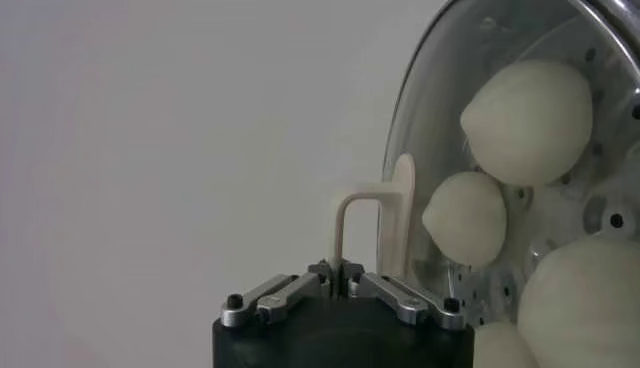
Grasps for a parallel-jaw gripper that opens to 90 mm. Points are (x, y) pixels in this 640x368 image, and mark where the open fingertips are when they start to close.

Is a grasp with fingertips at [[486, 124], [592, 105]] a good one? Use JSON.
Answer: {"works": true}

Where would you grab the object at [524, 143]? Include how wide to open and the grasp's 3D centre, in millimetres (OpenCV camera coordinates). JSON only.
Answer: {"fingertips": [[519, 198], [529, 51]], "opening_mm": 88, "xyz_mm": [123, -35, 197]}

